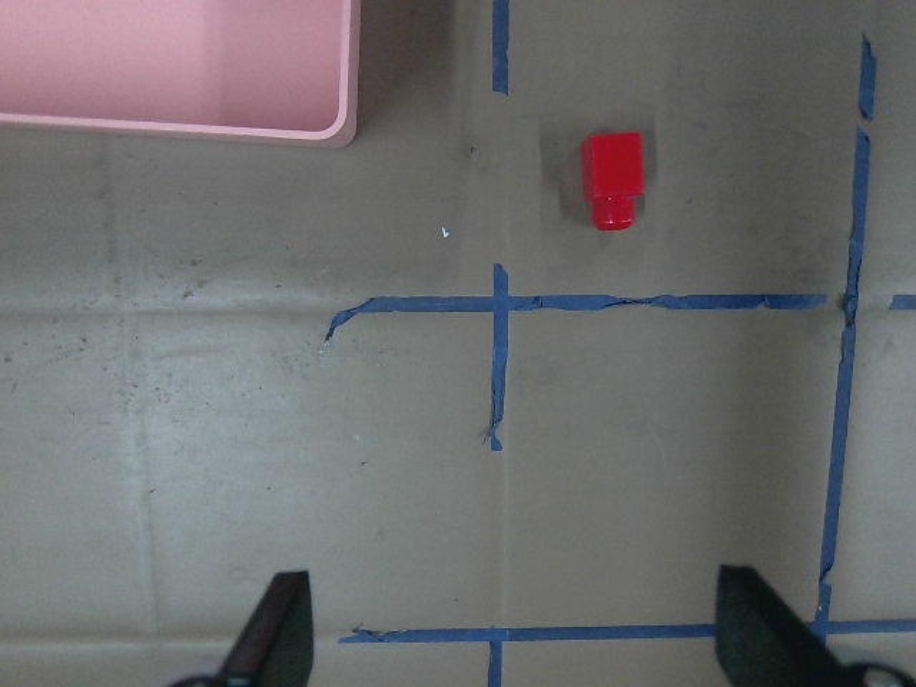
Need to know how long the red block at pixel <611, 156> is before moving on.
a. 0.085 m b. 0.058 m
b
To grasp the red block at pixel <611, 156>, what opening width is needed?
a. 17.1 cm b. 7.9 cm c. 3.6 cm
c
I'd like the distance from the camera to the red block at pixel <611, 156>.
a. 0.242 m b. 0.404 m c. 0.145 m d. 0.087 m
b
